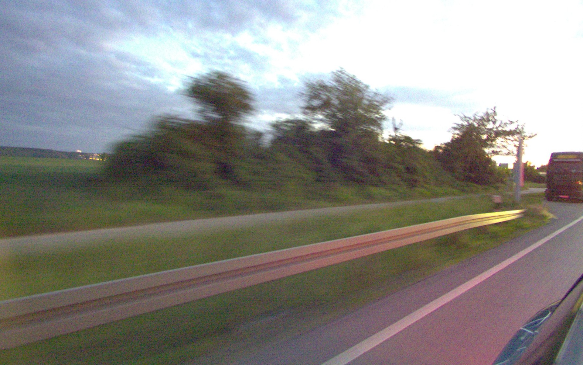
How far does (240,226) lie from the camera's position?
294 inches

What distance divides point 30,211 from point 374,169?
18.6 m

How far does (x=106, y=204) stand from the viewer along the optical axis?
10604 millimetres

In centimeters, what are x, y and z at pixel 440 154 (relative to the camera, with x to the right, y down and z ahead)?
(1898, -297, 3753)

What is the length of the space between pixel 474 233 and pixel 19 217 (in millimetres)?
12265

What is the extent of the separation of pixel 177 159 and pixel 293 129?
10.2 m

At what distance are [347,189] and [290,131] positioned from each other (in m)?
5.50

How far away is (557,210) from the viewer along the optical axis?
15.6 metres

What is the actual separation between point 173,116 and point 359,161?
12.5 m

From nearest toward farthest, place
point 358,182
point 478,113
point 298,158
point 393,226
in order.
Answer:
point 393,226 → point 298,158 → point 358,182 → point 478,113

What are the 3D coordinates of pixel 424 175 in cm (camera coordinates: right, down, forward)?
(1242, -29, 2733)

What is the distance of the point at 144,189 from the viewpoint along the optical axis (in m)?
12.7

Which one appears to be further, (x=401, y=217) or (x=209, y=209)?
(x=209, y=209)

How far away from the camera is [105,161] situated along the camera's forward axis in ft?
48.0

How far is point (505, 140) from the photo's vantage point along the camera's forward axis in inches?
1452

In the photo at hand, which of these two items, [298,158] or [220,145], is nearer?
[220,145]

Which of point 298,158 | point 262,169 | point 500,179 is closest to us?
point 262,169

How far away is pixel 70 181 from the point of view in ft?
50.4

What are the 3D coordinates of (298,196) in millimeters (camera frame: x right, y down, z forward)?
(588, 865, 16057)

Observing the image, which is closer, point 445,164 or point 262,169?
point 262,169

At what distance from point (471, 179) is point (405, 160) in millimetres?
14539

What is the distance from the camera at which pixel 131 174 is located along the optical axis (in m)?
14.2

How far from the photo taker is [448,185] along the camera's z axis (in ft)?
95.0
